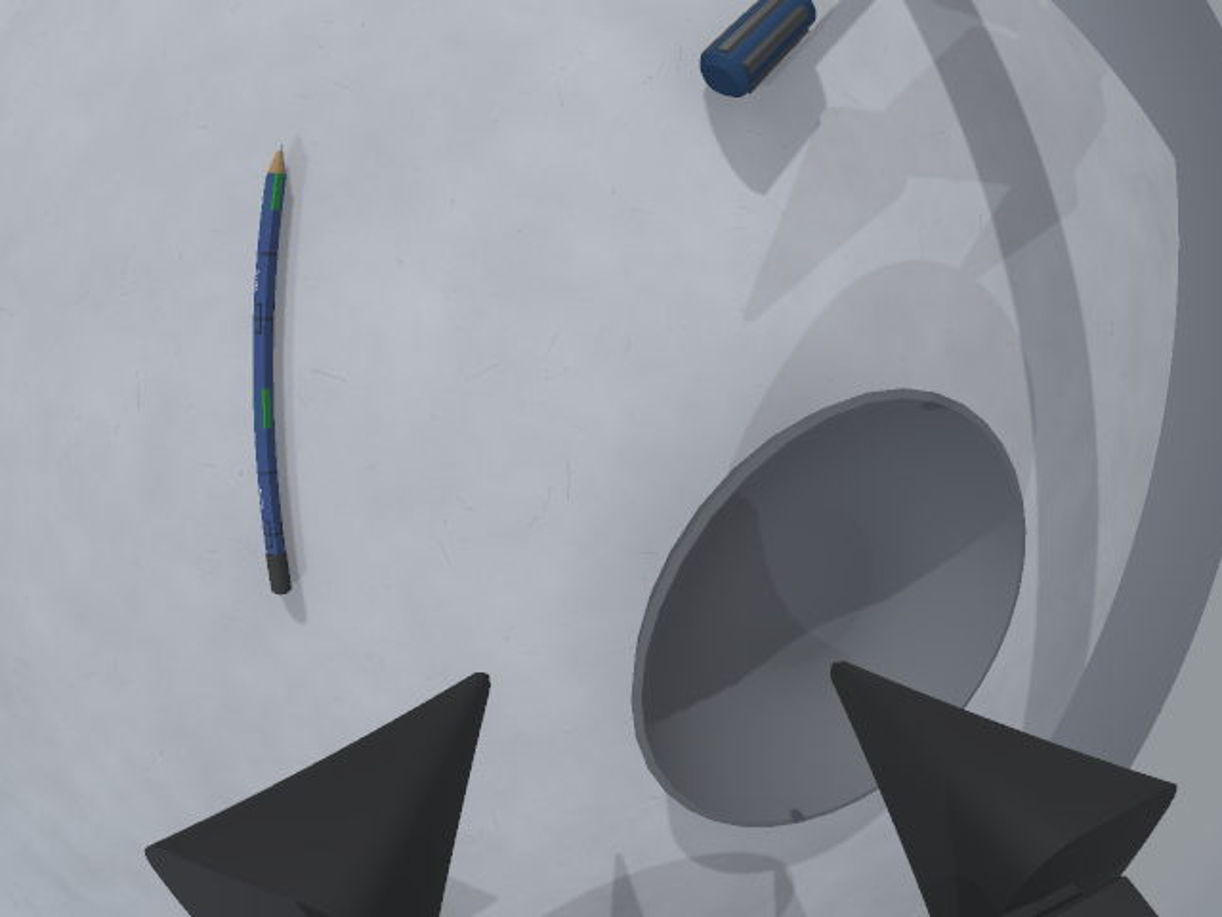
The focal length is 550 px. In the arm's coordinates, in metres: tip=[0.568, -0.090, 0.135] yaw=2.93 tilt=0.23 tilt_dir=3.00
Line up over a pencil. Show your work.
Pencil: at (266, 375)
Going straight down, the gripper lands at: (587, 544)
Gap right in the image: about -0.101 m
Gap up in the image: about 0.063 m
Image right, in the arm's axes = (cos(yaw), sin(yaw)) = (cos(2.93), sin(2.93)) = (-0.978, 0.210)
Image up, in the arm's axes = (-sin(yaw), cos(yaw)) = (-0.210, -0.978)
Move = gap right * image right + gap up * image up = -0.101 * (-0.978, 0.210) + 0.063 * (-0.210, -0.978) = (0.086, -0.083) m
Target = tip + move = (0.568, -0.090) + (0.086, -0.083) = (0.654, -0.173) m
Length of the move = sqrt(0.086^2 + (-0.083)^2) = 0.120 m
Lined up already (within 0.02 m)? 0.120 >= 0.02, so no
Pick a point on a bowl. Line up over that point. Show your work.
Bowl: at (820, 585)
Going straight down, the gripper lands at: (587, 544)
Gap right in the image: about 0.094 m
Gap up in the image: about -0.027 m
Image right, in the arm's axes = (cos(yaw), sin(yaw)) = (cos(2.93), sin(2.93)) = (-0.978, 0.210)
Image up, in the arm's axes = (-sin(yaw), cos(yaw)) = (-0.210, -0.978)
Move = gap right * image right + gap up * image up = 0.094 * (-0.978, 0.210) + (-0.027) * (-0.210, -0.978) = (-0.086, 0.046) m
Target = tip + move = (0.568, -0.090) + (-0.086, 0.046) = (0.482, -0.044) m
Length of the move = sqrt((-0.086)^2 + 0.046^2) = 0.098 m
Lined up already (within 0.02 m)? 0.098 >= 0.02, so no
